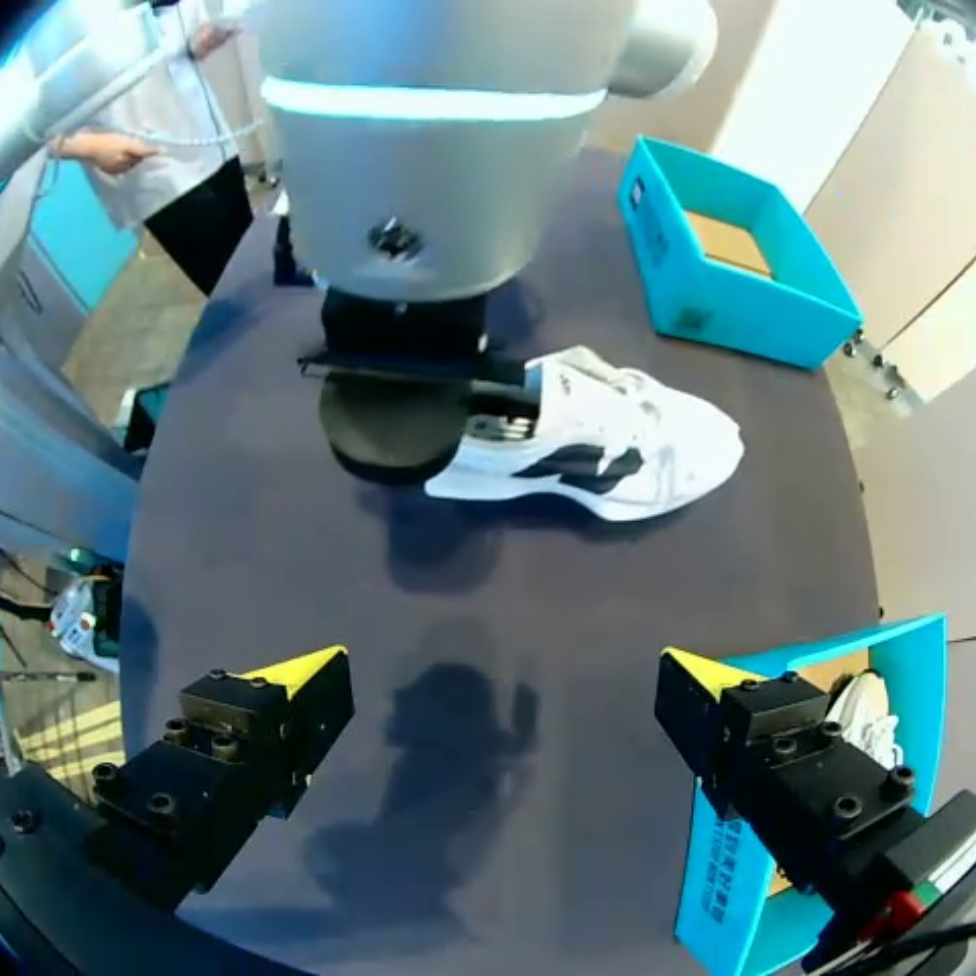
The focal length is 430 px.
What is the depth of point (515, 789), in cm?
33.4
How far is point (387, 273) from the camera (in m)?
0.112
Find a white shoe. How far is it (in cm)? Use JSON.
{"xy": [611, 450], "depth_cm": 30.4}
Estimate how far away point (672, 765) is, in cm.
35.2
